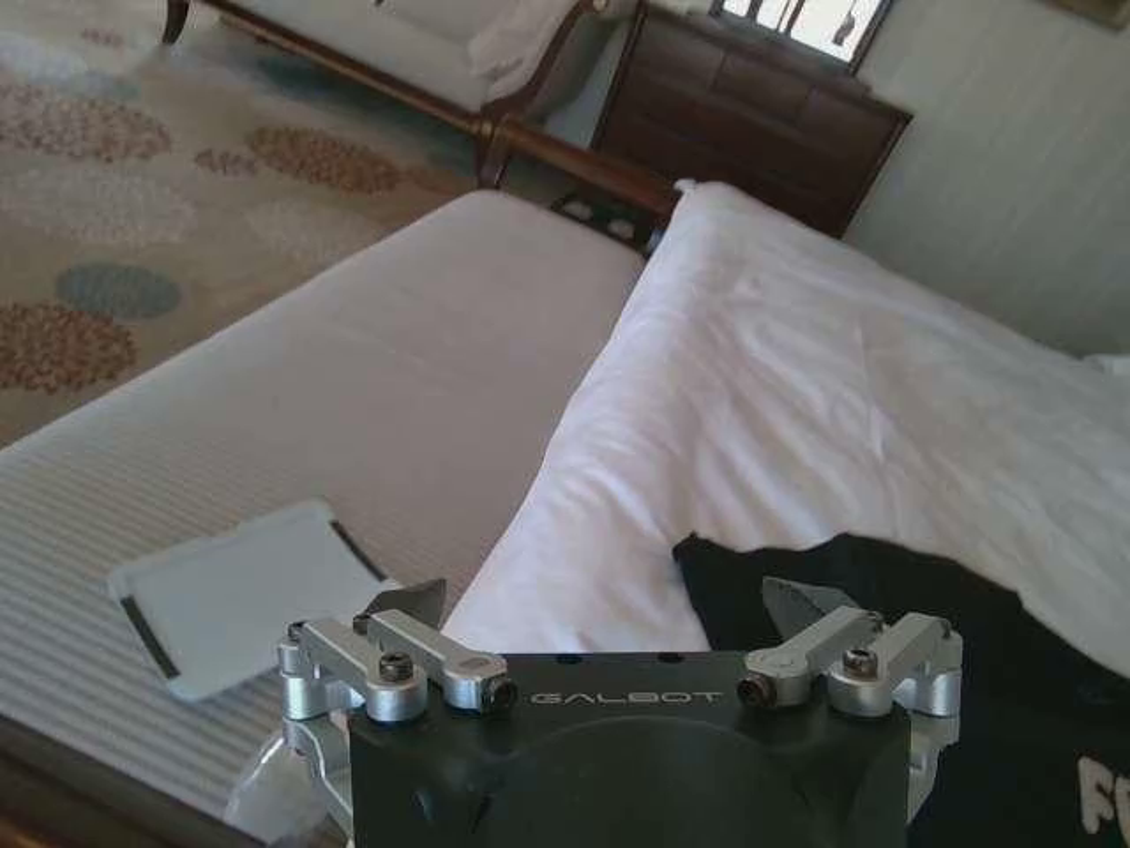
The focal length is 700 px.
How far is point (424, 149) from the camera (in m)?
3.106
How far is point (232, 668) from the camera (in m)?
0.522
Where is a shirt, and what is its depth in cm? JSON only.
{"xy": [989, 688], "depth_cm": 54.1}
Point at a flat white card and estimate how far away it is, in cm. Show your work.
Location: (241, 592)
Edge pixels: (142, 641), (357, 547)
Size in pixels = √((357 − 142)² + (641 − 547)²) = 235 px
True size ≈ 18.5 cm
Depth = focal length × true size ÷ size in pixels = 700 × 18.5 ÷ 235 = 55.1 cm
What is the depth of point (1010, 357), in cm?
133.1
